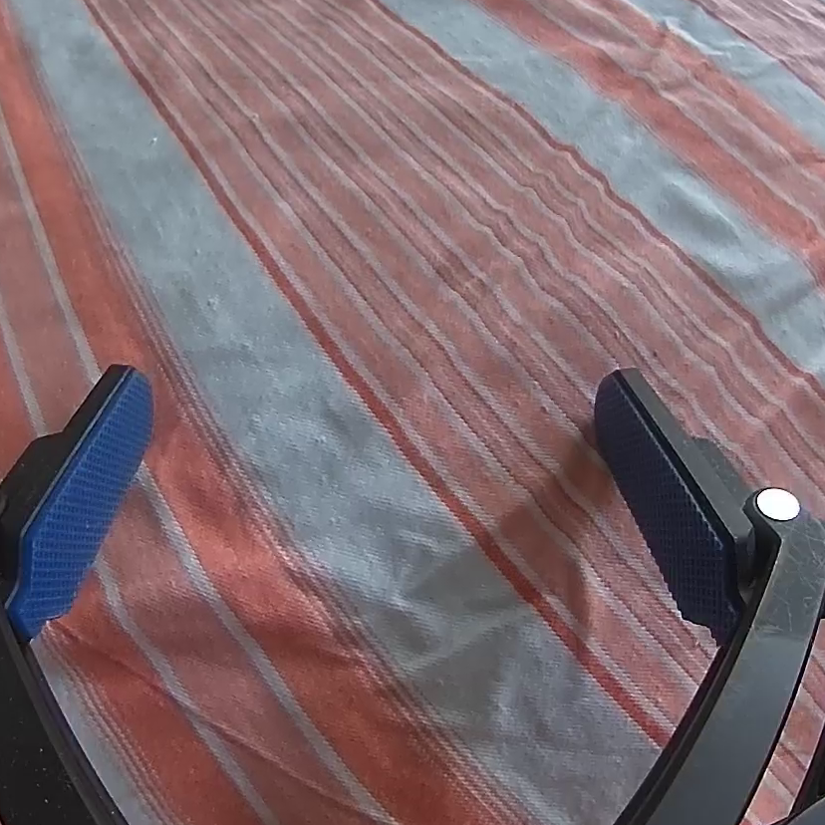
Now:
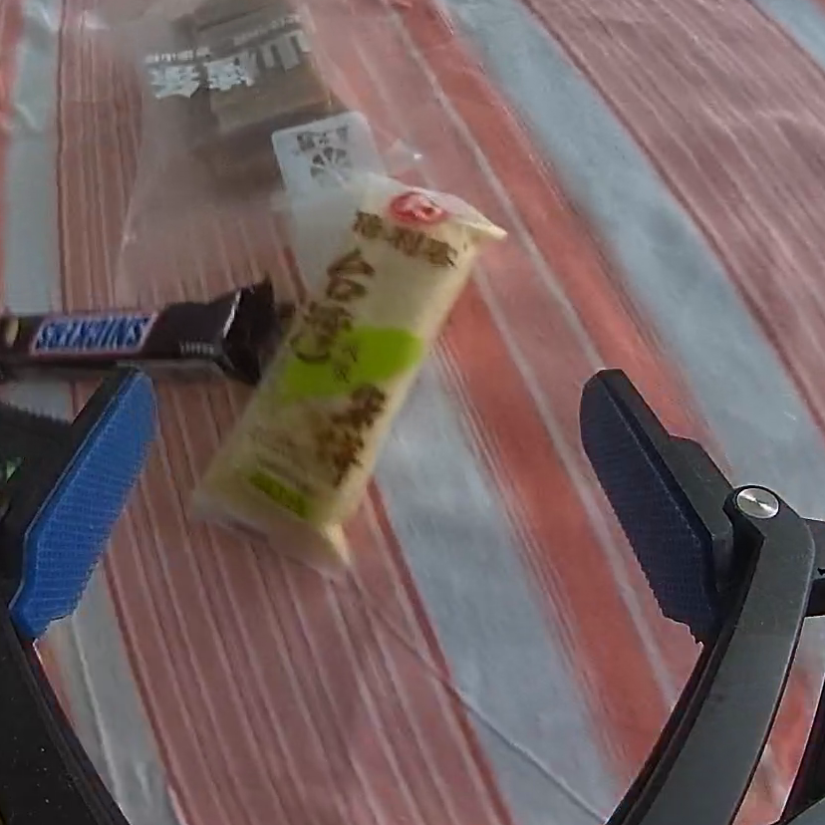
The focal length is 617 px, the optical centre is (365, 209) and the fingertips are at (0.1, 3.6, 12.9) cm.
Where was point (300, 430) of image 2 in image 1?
out of view
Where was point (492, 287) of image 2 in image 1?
out of view
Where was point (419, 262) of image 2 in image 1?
out of view
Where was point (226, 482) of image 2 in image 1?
out of view
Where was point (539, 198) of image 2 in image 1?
[3, 49]
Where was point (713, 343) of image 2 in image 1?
[97, 105]
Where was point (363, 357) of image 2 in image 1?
out of view
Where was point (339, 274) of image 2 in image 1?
out of view
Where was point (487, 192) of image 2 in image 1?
out of view
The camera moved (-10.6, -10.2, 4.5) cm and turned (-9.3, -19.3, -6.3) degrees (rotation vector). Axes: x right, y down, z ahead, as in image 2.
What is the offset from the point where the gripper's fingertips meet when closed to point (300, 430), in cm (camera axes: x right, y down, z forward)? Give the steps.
In image 1: out of view, so can't triangulate
Estimated depth: about 13.5 cm
Right of the camera: about -1.5 cm
Down from the camera: about 5.1 cm
Offset = (right, down, depth) - fingertips = (-1.5, 5.1, 13.5) - (0.1, 3.6, 12.9) = (-1.6, 1.5, 0.6) cm
Between the fingers? maybe
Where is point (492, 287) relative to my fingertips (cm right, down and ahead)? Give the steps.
In image 1: out of view, so can't triangulate
Estimated depth: about 16.0 cm
Right of the camera = (x - centre x) * depth / focal length = (492 - 365) * 16.0 / 617 = 3.3 cm
Down from the camera = (y - centre y) * depth / focal length = (287 - 209) * 16.0 / 617 = 2.0 cm
Offset = (right, down, depth) - fingertips = (3.3, 2.0, 16.0) - (0.1, 3.6, 12.9) = (3.2, -1.6, 3.1) cm
Between the fingers? no
